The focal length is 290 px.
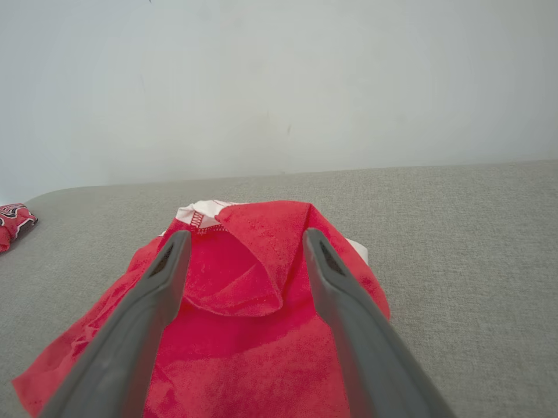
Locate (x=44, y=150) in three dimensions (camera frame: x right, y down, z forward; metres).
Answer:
(-0.636, -0.161, 0.712)

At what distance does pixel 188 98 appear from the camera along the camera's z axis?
527 millimetres

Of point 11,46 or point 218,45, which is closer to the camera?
point 218,45

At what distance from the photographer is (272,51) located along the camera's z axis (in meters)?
0.450

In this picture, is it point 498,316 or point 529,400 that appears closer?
point 529,400

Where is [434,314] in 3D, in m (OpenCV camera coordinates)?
(0.097, 0.066, 0.177)

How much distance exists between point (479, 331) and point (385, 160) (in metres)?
0.379

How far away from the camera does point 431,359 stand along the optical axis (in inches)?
6.13

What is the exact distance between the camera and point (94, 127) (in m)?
0.621

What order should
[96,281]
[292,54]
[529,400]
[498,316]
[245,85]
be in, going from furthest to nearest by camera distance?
[245,85] > [292,54] > [96,281] > [498,316] > [529,400]

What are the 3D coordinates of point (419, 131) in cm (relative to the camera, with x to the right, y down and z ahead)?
(21.9, -12.1, 46.4)

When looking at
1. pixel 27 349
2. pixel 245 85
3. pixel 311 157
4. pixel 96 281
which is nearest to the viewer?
pixel 27 349

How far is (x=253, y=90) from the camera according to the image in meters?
0.490

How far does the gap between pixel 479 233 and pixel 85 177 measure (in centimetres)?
85.7

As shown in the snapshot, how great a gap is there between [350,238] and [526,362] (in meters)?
0.135

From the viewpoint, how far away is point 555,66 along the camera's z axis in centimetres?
37.6

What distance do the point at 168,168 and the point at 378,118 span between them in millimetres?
447

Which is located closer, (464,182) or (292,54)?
(464,182)

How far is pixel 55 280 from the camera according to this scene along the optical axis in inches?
10.71

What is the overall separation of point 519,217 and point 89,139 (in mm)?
786

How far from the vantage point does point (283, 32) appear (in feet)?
1.414

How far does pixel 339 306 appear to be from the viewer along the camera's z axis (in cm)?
7.6

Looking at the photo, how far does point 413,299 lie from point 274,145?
1.334 feet
